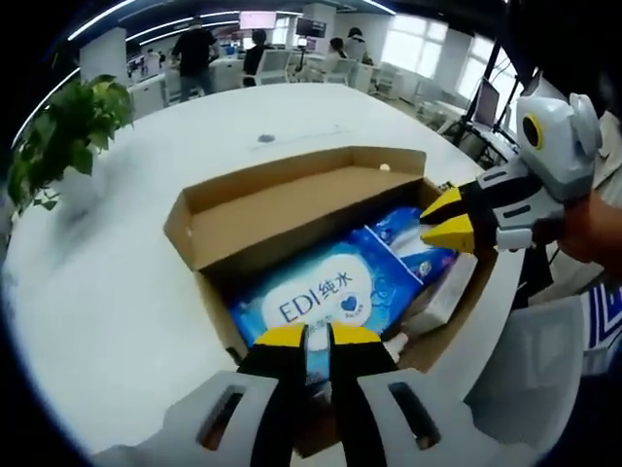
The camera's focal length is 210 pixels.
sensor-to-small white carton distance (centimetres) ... 17.3
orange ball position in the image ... not in view
